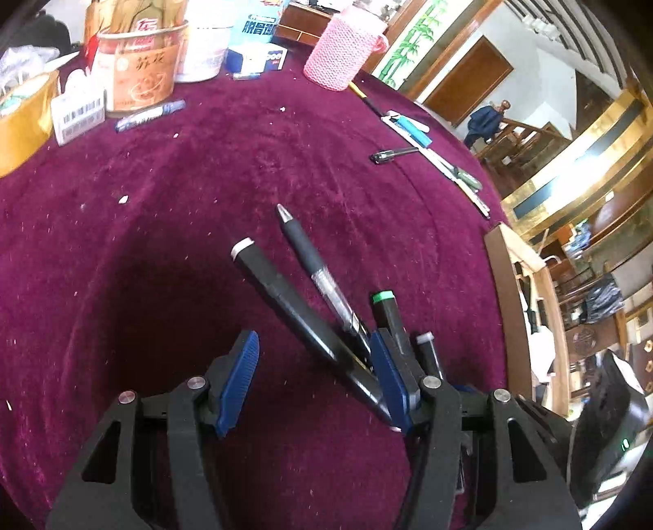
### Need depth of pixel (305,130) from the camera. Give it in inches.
The depth is 9.0 inches.

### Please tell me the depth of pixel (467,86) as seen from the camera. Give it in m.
3.062 meters, roughly.

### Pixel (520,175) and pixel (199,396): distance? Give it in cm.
Close to 365.3 centimeters.

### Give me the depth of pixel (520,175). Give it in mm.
Approximately 2229 millimeters.

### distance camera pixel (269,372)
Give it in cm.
The depth is 12.0 centimeters.

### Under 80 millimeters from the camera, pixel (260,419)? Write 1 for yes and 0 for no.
0

